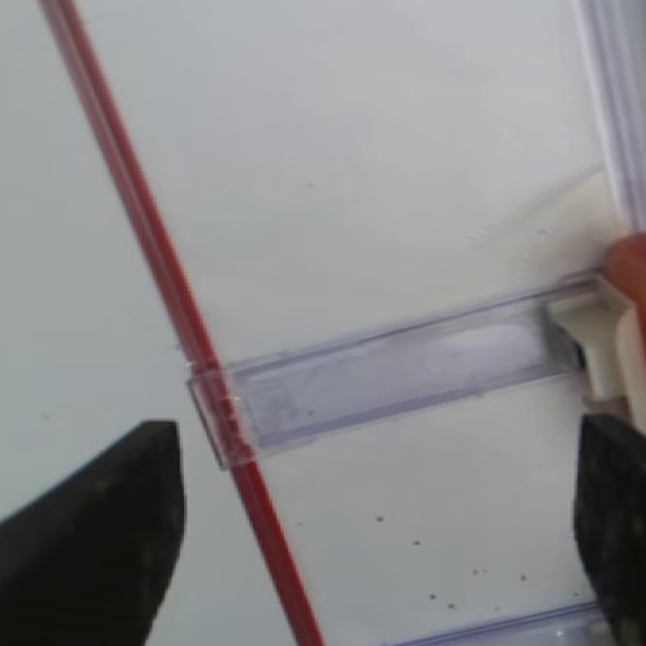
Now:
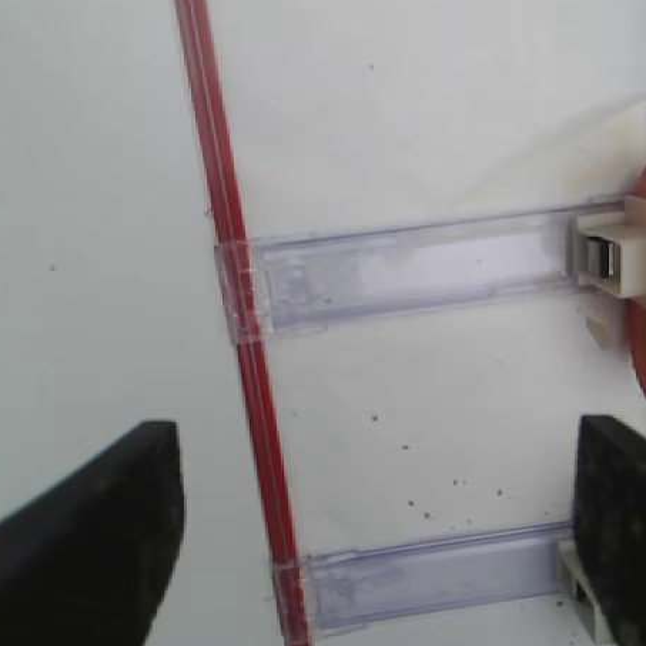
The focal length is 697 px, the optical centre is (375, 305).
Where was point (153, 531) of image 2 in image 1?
on the gripper
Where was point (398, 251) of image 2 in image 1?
[371, 358]
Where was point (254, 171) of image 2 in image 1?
[215, 305]
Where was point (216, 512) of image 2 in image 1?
[241, 623]
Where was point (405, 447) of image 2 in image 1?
[416, 542]
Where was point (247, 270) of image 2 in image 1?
[225, 397]
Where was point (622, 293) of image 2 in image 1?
[595, 393]
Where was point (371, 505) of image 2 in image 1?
[392, 602]
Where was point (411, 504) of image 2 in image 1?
[433, 597]
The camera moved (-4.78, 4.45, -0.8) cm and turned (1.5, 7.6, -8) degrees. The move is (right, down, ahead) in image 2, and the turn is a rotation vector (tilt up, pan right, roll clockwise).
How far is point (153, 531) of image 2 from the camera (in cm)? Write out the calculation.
Same point in image 1: it moves with the camera, so can't triangulate
Depth by eye ≈ 10.6 cm
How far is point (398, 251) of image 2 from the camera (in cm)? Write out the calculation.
Same point in image 1: (371, 358)
Lens distortion: small
With the camera's turn undone = (371, 358) rotated by (-1.5, -7.6, 8) degrees = (269, 369)
Disparity in x = 269 - 398 = -129 px
Pixels from centre = 269 - 375 = -106 px
Depth = (focal length · move right - pixels from centre · move ahead) / disparity = (697 · (-4.78) - (-106) · (-0.8)) / (-129) = (-3331.66 - 84.8) / (-129) = -3416.46 / (-129) = 26.5 cm
